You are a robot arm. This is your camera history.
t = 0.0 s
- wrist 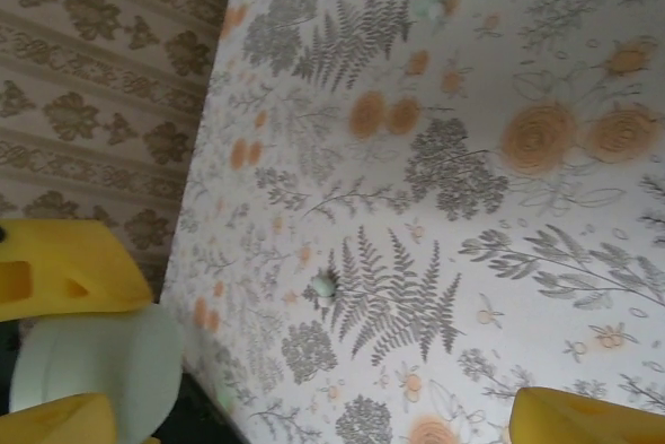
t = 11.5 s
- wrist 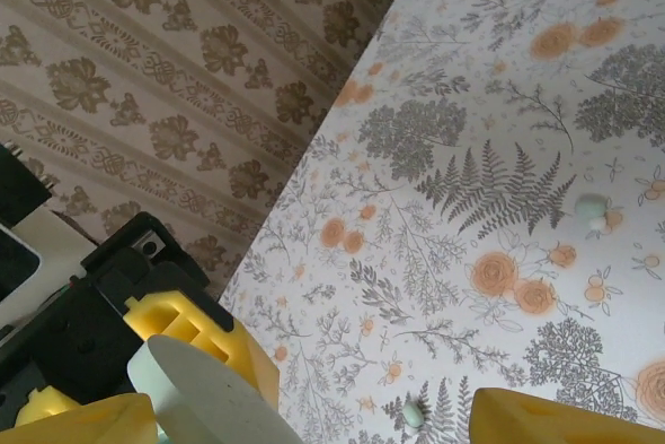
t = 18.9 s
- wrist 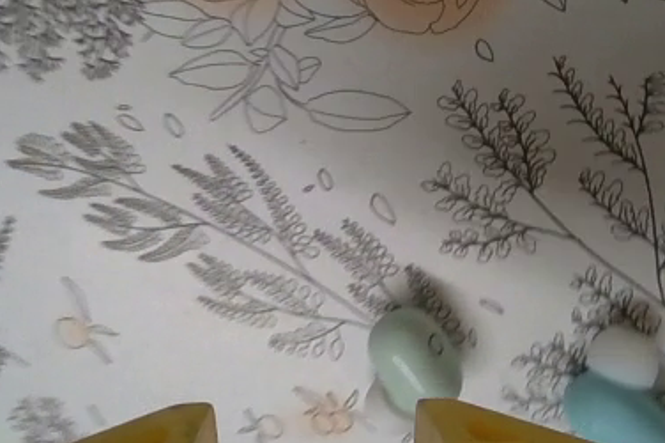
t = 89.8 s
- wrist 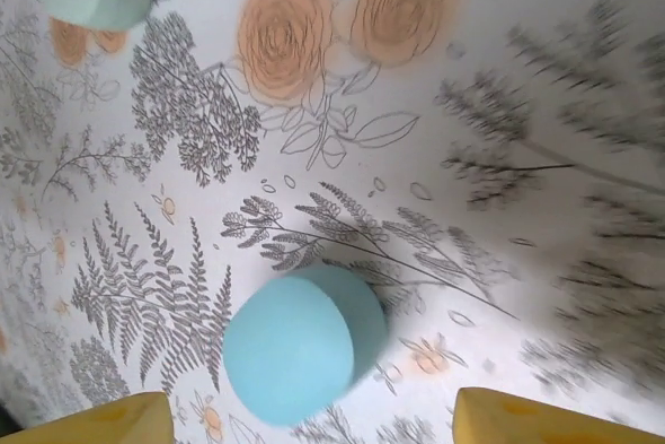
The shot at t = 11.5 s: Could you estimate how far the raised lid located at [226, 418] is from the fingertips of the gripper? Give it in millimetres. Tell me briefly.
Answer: I estimate 30 millimeters.
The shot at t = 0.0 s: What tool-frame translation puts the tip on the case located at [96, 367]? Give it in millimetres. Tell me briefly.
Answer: 50 millimeters left, 3 millimeters up and 10 millimeters forward to get there.
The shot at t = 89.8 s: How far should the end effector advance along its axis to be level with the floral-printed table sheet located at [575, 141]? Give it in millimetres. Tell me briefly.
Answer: Around 29 millimeters forward.
